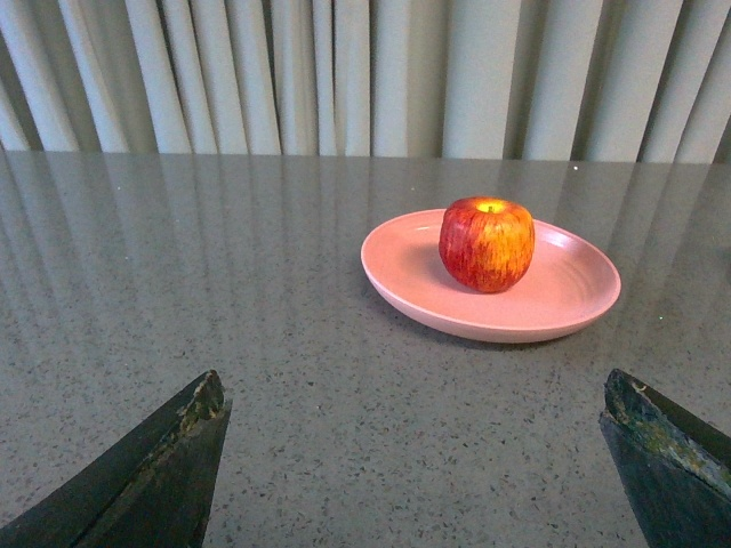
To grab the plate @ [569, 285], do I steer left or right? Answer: I'm going with right.
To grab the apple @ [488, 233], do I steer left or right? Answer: I'm going with right.
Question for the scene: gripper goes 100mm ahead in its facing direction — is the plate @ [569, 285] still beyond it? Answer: yes
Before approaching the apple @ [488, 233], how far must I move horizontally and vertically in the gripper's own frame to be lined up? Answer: Move 7.7cm right and 6.1cm down.
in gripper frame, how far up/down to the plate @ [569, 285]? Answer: It's 11.3cm down.
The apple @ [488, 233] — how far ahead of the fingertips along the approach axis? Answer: That'd be 21.3cm.
